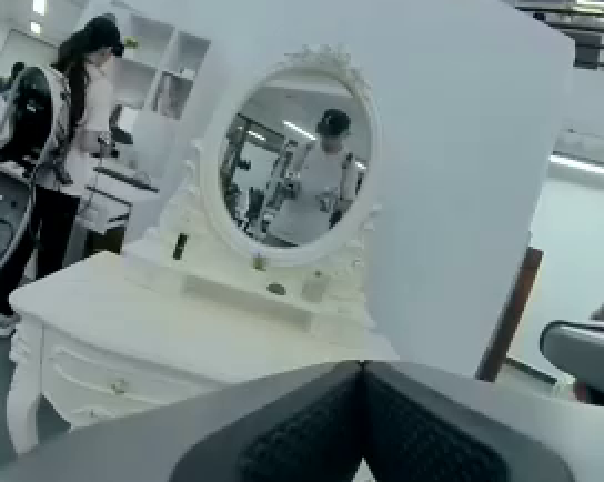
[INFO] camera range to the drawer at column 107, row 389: 65.2 centimetres
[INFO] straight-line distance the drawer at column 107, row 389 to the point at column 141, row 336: 13.2 centimetres
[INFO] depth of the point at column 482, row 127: 109.0 centimetres
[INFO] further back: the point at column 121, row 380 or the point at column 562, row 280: The point at column 562, row 280
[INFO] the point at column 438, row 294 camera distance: 115.9 centimetres
